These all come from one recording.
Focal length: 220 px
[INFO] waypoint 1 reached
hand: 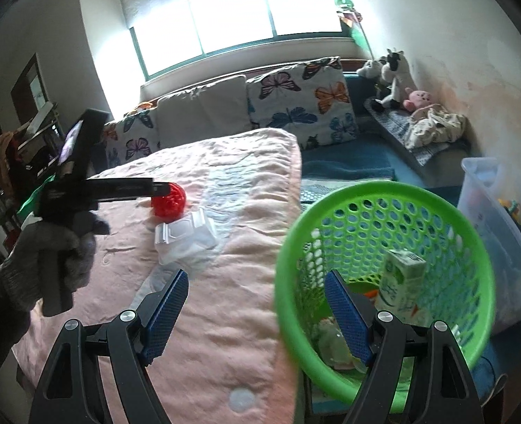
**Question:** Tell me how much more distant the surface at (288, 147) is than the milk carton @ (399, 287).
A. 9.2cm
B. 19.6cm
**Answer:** B

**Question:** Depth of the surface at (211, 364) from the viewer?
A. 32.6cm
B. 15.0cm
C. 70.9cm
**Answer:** B

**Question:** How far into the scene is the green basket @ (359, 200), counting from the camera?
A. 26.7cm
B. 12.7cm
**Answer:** A

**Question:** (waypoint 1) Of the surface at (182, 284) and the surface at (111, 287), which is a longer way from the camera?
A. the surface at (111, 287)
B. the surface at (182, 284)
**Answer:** A

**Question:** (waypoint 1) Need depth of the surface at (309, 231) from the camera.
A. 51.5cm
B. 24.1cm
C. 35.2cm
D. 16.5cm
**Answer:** B

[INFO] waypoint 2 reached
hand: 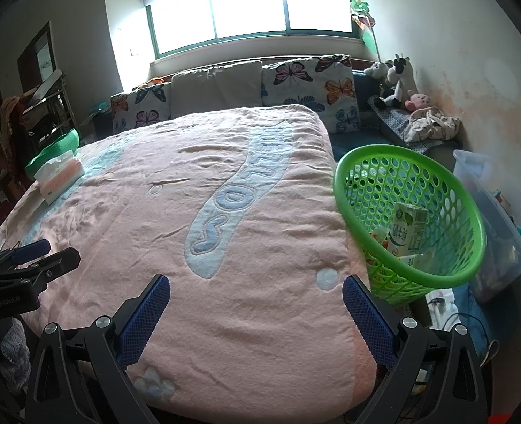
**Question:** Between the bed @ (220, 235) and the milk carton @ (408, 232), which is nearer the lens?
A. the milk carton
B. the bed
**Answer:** B

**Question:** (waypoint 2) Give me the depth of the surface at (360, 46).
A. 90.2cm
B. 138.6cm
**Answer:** B

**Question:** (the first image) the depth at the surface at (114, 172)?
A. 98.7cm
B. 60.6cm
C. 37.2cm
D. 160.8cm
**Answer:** B

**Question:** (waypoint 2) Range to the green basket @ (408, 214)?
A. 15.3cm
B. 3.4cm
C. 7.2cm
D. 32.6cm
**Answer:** D

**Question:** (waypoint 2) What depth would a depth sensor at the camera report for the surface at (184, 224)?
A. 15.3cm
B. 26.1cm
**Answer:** B

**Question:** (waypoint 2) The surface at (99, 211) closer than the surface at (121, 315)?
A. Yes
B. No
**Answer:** B

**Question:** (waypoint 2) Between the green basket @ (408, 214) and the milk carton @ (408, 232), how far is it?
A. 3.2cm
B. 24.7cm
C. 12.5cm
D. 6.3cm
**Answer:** A

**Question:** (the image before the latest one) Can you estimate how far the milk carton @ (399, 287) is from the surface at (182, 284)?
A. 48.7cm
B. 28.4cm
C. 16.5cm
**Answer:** B

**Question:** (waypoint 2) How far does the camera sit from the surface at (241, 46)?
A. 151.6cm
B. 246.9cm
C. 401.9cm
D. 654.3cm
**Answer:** A

